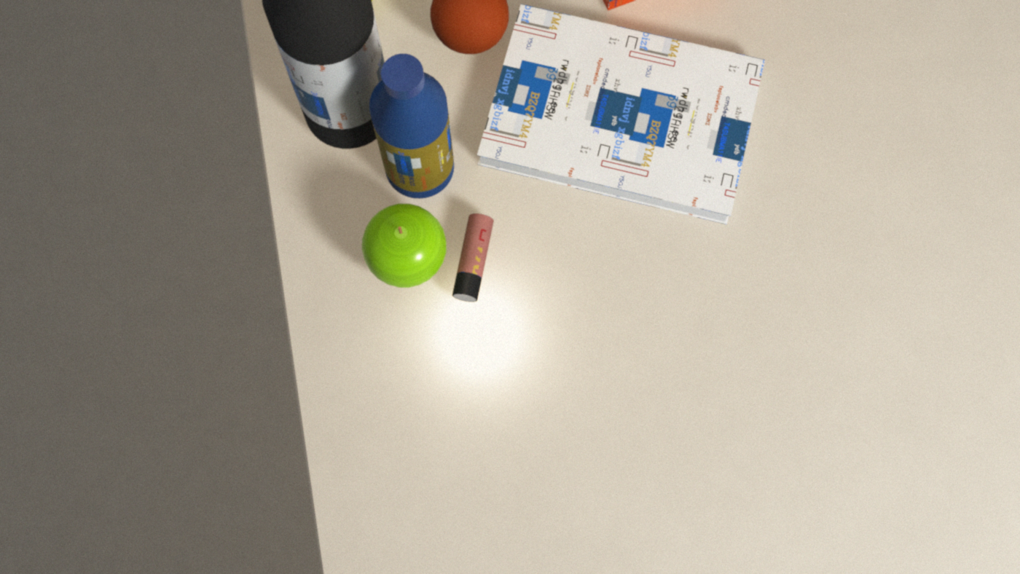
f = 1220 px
- How far away does the battery at pixel column 473, row 258 sit from the point where this was shot? Tell me briefly.
- Estimated at 979 millimetres.
- Camera-wise, the spot at column 8, row 525 or the book at pixel column 622, row 113, which is closer? Use a full sentence.
- The book at pixel column 622, row 113 is closer to the camera.
- Tell me the distance between the camera and the spot at column 902, row 314. Tell me briefly.
- Looks like 986 millimetres.
- Estimate how far from the lens the bottle at pixel column 412, row 128 is. Tell me briefly.
- I'd say 896 millimetres.
- Please tell me the depth of the spot at column 613, row 177 as seen from the camera. Tell me briefly.
- That's 1000 millimetres.
- Please compute the straight-line distance between the bottle at pixel column 412, row 128 and the book at pixel column 622, row 113. Tell me briefly.
- I get 207 millimetres.
- Find the distance between the spot at column 262, row 175 and the camera. Tell me briefly.
- The spot at column 262, row 175 sits about 1912 millimetres away.
- Estimate the camera's range to the spot at column 682, row 175. Tell me briefly.
- Looks like 1000 millimetres.
